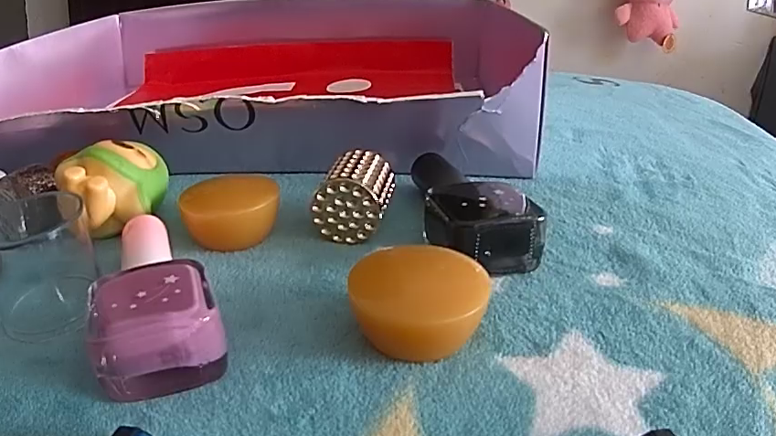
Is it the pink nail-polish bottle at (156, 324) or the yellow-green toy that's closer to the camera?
The pink nail-polish bottle
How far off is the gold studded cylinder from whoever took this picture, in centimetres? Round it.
18cm
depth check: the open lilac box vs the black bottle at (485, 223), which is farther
The open lilac box
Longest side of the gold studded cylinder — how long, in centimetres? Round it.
4cm
